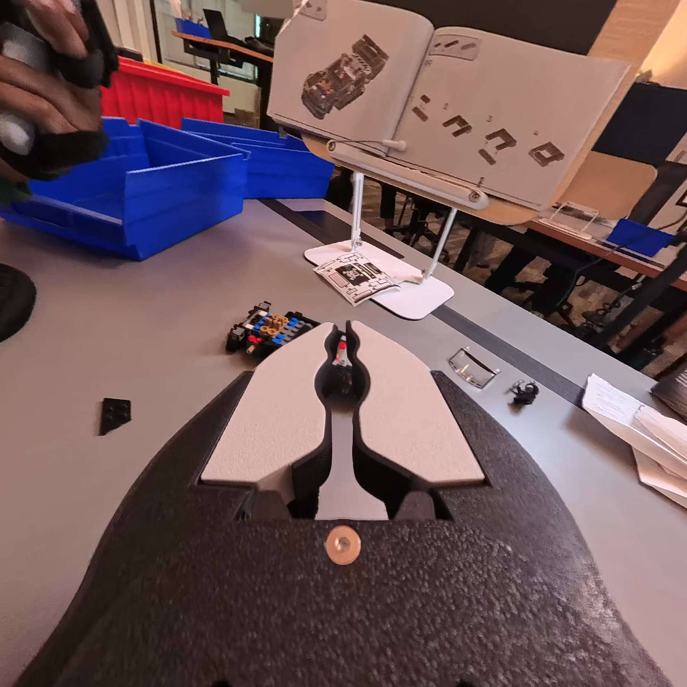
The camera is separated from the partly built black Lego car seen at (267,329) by eleven inches.
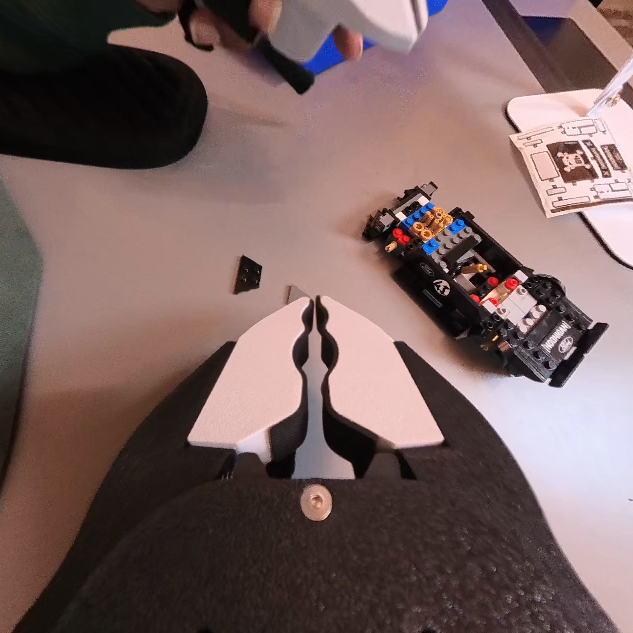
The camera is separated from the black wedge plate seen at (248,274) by eight inches.
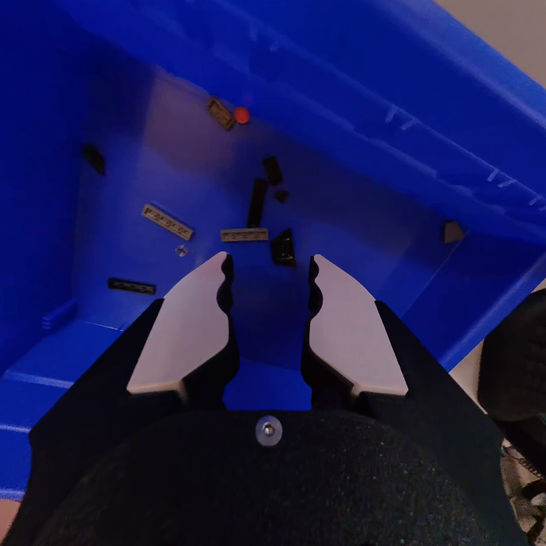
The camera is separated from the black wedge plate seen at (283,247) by seven inches.
